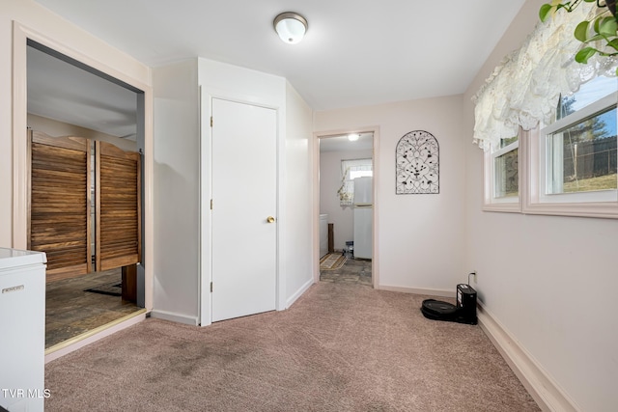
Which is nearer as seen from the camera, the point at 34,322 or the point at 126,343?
the point at 34,322

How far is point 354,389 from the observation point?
1.43m

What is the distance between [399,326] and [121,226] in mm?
2629

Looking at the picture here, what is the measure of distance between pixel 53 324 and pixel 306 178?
2.75 metres

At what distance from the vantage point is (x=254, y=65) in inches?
91.4

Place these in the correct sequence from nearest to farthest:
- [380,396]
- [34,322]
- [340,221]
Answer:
[34,322], [380,396], [340,221]

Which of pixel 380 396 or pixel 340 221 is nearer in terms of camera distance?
pixel 380 396

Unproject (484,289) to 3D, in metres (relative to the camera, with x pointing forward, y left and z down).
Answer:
(2.26, -1.60, 0.77)

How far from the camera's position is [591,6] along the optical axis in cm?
97

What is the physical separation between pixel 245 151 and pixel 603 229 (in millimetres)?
2359

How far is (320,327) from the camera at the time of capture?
2.17m

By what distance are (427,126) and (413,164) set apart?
48 cm

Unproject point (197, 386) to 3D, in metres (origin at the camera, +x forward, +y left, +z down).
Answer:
(1.45, 0.66, 1.06)

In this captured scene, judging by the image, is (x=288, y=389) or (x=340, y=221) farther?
(x=340, y=221)

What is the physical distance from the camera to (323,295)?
9.68 feet

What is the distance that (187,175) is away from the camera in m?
2.24

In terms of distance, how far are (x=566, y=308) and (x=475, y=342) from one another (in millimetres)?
911

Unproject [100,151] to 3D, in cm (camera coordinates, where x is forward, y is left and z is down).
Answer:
(204, 172, -45)

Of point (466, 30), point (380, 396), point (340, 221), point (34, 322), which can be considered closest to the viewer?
point (34, 322)

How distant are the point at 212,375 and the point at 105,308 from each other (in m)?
1.62

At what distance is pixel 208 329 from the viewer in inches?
83.7

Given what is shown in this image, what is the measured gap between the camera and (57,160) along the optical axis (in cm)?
177

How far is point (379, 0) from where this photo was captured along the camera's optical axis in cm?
156
